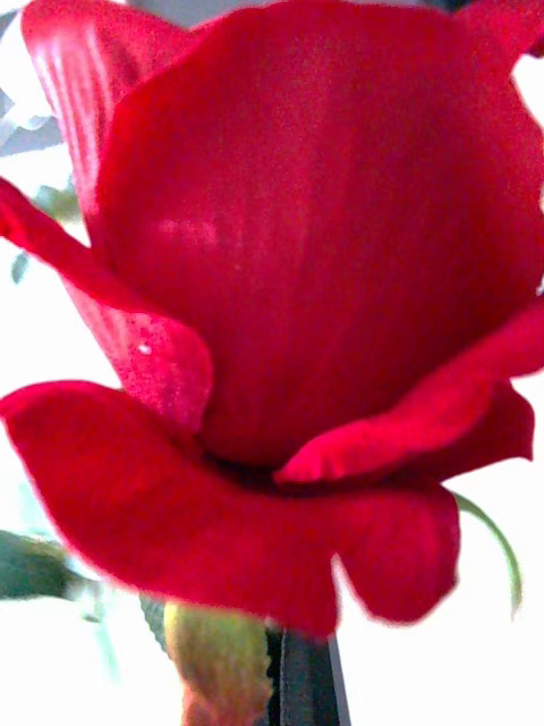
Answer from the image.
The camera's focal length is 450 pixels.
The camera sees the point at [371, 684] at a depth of 8.9 inches.
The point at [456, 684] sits 8.5 inches from the camera.
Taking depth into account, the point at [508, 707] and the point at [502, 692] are 0.2 inches apart.
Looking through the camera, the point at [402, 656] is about 8.9 inches away.
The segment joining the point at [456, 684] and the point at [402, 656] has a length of 1.0 inches.
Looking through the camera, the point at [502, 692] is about 8.3 inches away.
